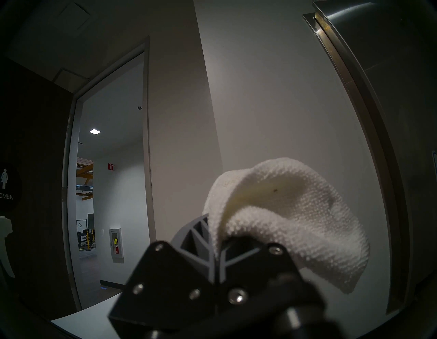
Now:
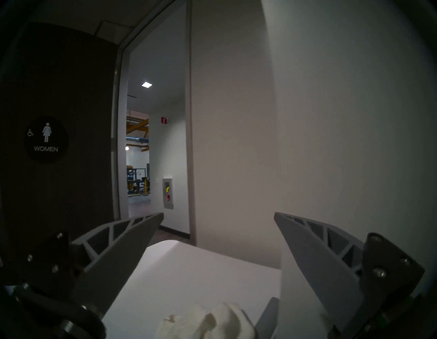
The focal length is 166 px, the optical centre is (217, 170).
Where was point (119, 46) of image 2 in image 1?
[74, 94]
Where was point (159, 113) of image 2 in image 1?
[103, 160]
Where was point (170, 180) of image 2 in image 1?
[118, 231]
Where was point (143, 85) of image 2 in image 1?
[91, 131]
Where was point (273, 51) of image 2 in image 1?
[218, 132]
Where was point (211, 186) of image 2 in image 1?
[173, 228]
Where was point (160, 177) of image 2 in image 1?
[107, 228]
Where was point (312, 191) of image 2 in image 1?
hidden
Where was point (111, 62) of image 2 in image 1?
[65, 110]
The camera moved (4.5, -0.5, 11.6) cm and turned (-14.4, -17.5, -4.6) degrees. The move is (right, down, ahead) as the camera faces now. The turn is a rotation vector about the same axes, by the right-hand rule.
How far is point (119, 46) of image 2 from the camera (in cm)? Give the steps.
Same point in image 1: (74, 94)
Lens distortion: too large to triangulate
Depth ~ 124.0 cm
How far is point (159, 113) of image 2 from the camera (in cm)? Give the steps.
Same point in image 1: (103, 160)
Lens distortion: too large to triangulate
Depth ~ 343.6 cm
